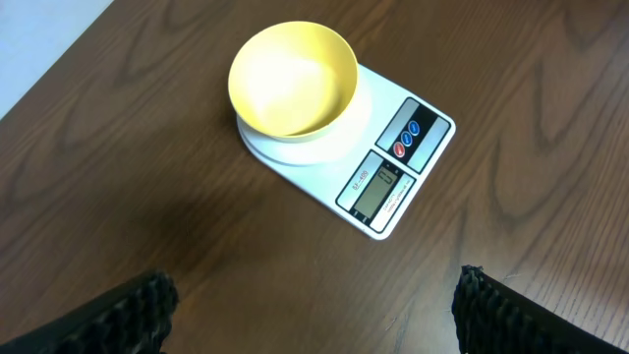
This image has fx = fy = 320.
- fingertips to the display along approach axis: 21.6 centimeters
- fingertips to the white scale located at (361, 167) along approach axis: 22.3 centimeters
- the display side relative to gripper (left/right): right
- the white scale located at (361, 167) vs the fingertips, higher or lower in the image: higher
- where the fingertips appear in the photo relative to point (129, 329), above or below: above
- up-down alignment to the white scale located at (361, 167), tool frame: down: 6.1 centimeters
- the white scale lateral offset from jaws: right: 4.5 centimeters
